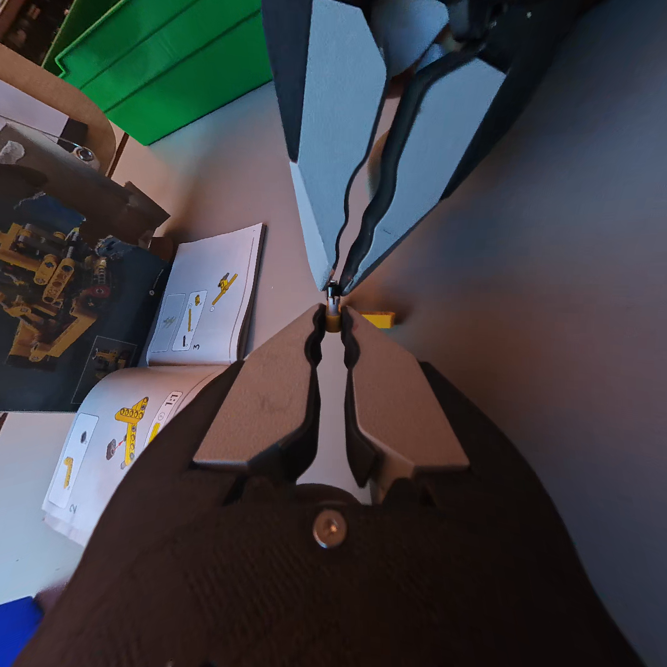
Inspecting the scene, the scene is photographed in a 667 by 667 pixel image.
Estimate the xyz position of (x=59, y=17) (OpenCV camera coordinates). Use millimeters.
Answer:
(-1321, -1525, 1349)

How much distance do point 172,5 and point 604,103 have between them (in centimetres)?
33.2

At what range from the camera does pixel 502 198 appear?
161 mm

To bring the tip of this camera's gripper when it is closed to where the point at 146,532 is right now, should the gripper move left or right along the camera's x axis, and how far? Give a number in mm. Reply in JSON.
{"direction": "left", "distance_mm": 35}

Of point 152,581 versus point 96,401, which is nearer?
point 152,581

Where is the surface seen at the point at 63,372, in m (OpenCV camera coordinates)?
(-0.196, 0.028, 0.203)

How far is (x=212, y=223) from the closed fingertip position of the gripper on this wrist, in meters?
0.185

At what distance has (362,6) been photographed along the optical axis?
8.0 centimetres

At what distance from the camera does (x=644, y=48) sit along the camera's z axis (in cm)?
15.2

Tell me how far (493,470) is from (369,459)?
28mm

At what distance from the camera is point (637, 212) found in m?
0.132

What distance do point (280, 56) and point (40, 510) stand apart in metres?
0.379

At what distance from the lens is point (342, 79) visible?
0.087 metres

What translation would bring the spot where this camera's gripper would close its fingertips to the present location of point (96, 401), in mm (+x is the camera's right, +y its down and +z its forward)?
(-163, 62, 40)

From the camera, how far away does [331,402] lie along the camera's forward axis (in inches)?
6.59

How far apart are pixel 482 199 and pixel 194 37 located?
12.02 inches

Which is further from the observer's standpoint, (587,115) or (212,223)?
(212,223)

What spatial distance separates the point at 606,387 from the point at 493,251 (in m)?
0.082

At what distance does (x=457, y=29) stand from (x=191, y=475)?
0.473ft

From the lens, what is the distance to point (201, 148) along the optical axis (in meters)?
0.315

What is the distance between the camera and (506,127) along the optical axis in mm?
100

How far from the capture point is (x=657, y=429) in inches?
4.31

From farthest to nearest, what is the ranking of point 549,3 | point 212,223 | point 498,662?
point 212,223 → point 549,3 → point 498,662

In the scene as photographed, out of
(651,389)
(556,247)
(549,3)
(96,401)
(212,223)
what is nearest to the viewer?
(549,3)

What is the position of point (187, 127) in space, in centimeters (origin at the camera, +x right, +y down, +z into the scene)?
(-17.9, -25.3, 34.4)

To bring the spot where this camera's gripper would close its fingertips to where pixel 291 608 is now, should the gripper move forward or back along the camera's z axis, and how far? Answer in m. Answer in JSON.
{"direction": "back", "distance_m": 0.111}

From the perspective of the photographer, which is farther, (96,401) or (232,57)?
(232,57)
